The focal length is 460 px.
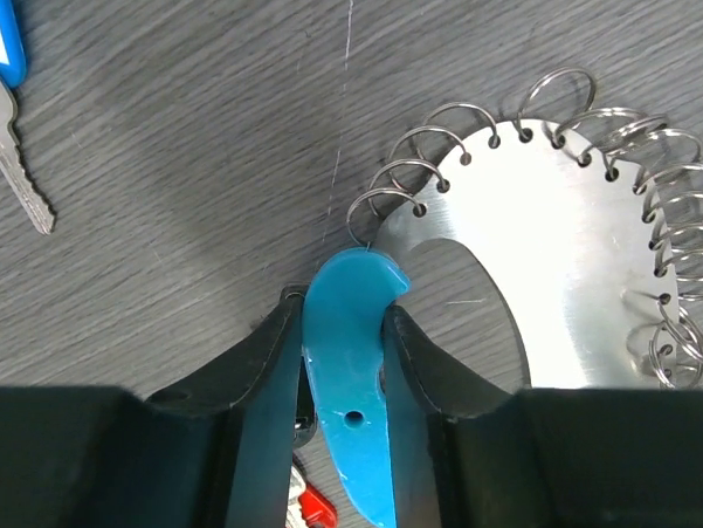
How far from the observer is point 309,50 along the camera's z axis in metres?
0.128

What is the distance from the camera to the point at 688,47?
0.125 metres

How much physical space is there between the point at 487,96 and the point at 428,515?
109mm

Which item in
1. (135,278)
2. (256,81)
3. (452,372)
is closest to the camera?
(452,372)

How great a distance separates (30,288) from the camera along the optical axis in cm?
15.4

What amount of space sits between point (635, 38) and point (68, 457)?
0.154 m

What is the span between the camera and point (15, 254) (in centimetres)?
15.0

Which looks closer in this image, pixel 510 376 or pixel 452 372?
pixel 452 372

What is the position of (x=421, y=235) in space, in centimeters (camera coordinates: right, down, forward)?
(2.2, -0.9, 14.4)

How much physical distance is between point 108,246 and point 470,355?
0.126 meters

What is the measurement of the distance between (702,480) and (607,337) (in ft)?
0.453

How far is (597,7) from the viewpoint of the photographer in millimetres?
122

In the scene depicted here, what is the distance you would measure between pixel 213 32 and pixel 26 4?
0.171 ft

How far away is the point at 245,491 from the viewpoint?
0.211 ft

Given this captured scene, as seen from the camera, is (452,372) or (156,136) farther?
(156,136)

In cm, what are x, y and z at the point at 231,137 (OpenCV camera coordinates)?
(-3.6, -3.8, 13.6)

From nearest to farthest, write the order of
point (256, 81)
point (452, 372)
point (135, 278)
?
point (452, 372) < point (256, 81) < point (135, 278)

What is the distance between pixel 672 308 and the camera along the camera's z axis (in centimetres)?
14.9

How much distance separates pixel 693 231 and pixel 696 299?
0.92 inches

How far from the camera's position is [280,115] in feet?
0.438

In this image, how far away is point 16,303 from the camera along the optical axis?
15.6 cm

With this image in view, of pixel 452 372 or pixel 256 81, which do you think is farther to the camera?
pixel 256 81

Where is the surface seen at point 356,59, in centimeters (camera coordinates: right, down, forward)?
(0.1, -5.8, 12.8)
